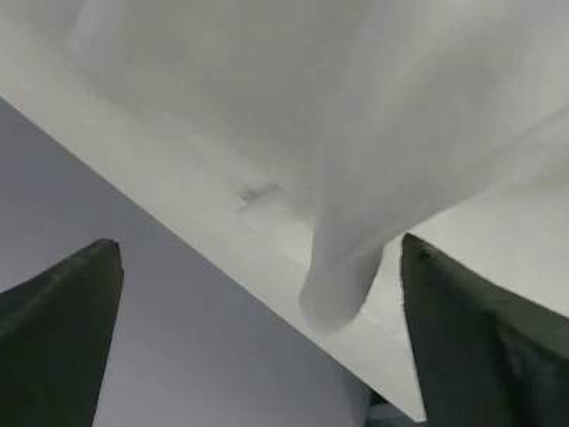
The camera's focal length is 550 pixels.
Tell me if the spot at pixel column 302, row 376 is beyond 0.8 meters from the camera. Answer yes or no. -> No.
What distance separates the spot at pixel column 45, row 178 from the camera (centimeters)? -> I'd say 27.9 centimeters.
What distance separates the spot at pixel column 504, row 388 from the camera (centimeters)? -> 8.8 centimeters from the camera.
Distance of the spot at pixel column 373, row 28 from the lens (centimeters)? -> Roughly 14.1 centimeters.
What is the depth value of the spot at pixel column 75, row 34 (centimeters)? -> The spot at pixel column 75, row 34 sits about 17.3 centimeters away.
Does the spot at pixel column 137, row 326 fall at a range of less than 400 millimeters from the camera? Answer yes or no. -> Yes.
